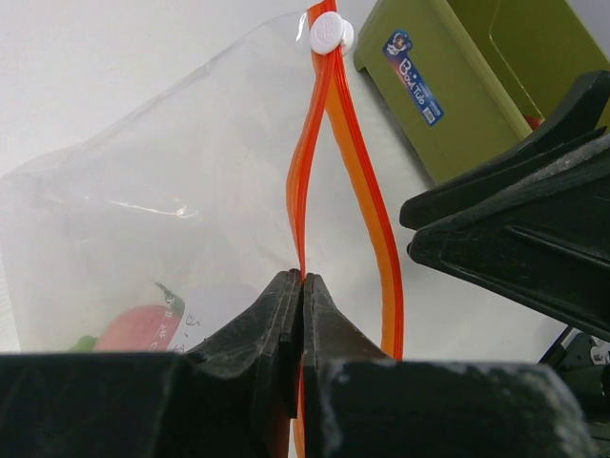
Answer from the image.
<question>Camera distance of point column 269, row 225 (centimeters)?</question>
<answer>41.2 cm</answer>
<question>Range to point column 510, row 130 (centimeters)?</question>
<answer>42.1 cm</answer>
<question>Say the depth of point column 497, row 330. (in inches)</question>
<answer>20.2 in</answer>
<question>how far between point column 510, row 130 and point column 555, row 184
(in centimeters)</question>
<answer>31.7 cm</answer>
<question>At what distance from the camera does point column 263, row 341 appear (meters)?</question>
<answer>0.086 m</answer>
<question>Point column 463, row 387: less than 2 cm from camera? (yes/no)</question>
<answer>no</answer>
